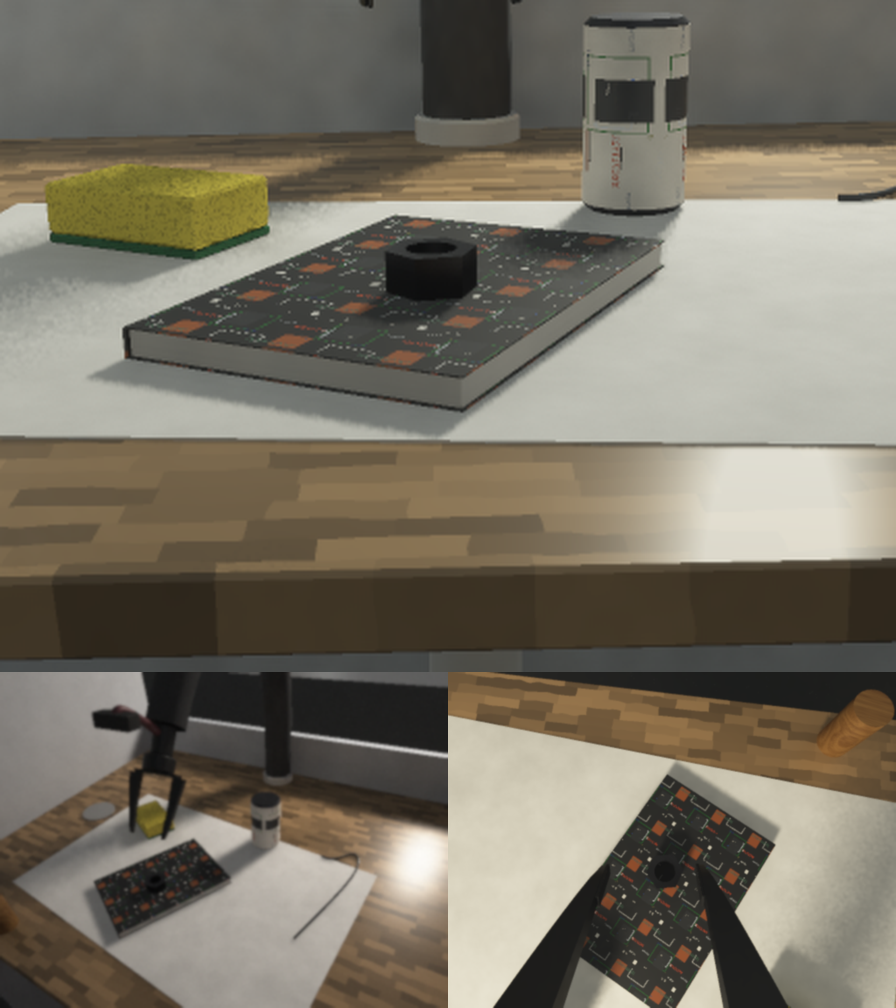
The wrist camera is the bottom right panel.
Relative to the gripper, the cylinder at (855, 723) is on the right.
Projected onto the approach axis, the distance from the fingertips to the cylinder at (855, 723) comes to 6.6 inches.
